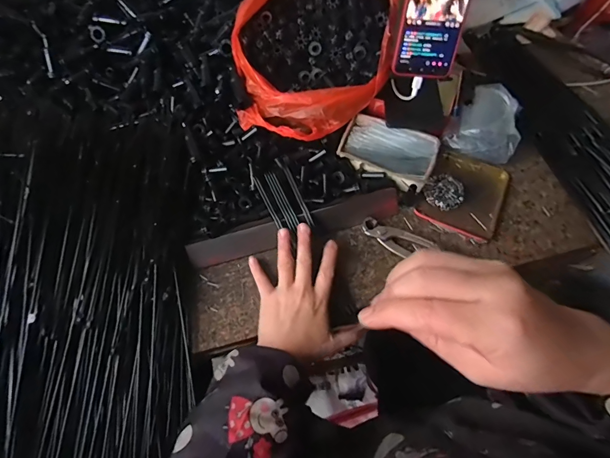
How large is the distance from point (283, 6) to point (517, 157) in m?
0.409

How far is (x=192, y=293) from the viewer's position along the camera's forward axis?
45.4 cm

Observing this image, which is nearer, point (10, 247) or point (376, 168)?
point (10, 247)

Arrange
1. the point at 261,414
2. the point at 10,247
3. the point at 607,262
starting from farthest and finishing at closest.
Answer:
the point at 607,262 > the point at 10,247 > the point at 261,414

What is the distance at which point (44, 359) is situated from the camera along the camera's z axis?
1.199 ft

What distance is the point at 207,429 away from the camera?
33.4cm

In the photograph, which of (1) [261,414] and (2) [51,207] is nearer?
(1) [261,414]

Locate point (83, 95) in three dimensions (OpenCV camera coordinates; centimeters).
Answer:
(-35.2, -21.2, 54.2)

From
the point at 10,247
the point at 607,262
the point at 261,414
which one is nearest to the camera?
the point at 261,414

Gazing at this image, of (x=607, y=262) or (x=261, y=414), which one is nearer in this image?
(x=261, y=414)

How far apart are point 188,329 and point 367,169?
31.2cm

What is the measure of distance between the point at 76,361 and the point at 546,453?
1.361ft

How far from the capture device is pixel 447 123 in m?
0.529

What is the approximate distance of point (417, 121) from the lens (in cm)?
52.3

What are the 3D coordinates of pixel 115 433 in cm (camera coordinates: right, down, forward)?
(-19.3, 20.5, 37.0)

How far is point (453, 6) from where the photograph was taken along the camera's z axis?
0.442 meters

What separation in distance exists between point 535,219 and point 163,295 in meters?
0.487

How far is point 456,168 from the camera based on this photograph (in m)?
0.548

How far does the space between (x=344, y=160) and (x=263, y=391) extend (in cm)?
30.9

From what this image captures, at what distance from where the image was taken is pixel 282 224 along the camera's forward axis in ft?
1.557

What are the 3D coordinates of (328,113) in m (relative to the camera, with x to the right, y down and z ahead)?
(0.031, -0.155, 0.484)

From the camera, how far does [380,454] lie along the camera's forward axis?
0.364 m

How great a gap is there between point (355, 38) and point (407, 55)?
8.6 centimetres
